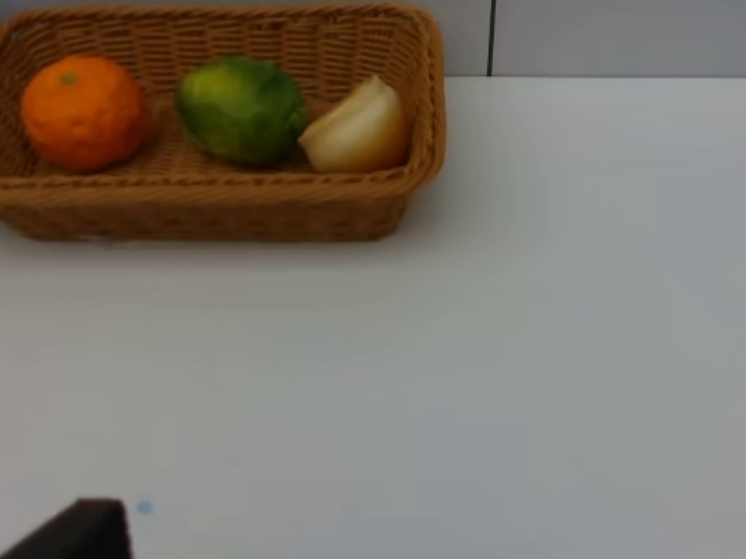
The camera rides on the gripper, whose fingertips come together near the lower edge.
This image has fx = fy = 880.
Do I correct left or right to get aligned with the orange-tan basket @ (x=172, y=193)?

Left, judging by the image.

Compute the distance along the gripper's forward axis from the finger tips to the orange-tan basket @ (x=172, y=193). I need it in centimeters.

The orange-tan basket @ (x=172, y=193): 37.2 centimeters.

